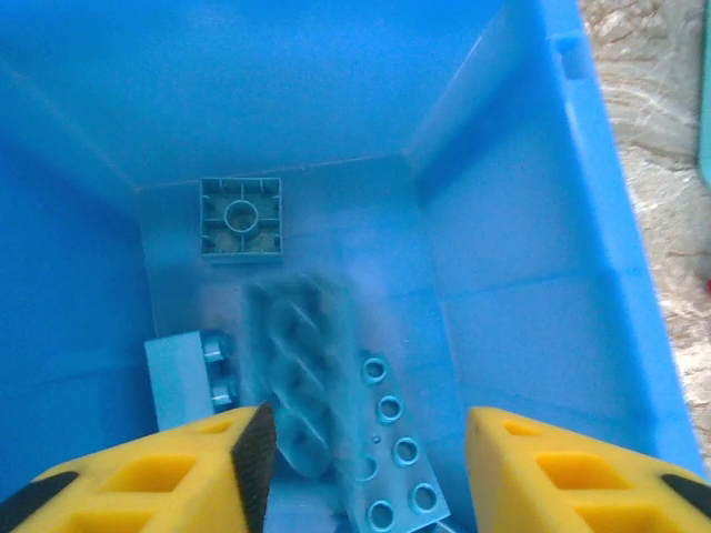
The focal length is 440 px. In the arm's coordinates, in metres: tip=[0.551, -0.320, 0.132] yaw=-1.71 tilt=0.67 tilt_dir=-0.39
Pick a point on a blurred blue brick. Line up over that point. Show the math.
Blurred blue brick: pixel (294, 366)
Where the gripper would land: (331, 398)
Error right in the picture ≈ -0.014 m
Error up in the picture ≈ 0.011 m
Picture right, in the arm's axes = (cos(yaw), sin(yaw)) = (cos(-1.71), sin(-1.71)) = (-0.139, -0.990)
Picture up, in the arm's axes = (-sin(yaw), cos(yaw)) = (0.990, -0.139)
Move = error right × picture right + error up × picture up = -0.014 × (-0.139, -0.990) + 0.011 × (0.990, -0.139) = (0.013, 0.012) m
Target = tip + move = (0.551, -0.320) + (0.013, 0.012) = (0.564, -0.308) m
Length of the move = √(0.013² + 0.012²) = 0.018 m
Lined up before moving (within 0.02 m)? 0.018 < 0.02, so yes
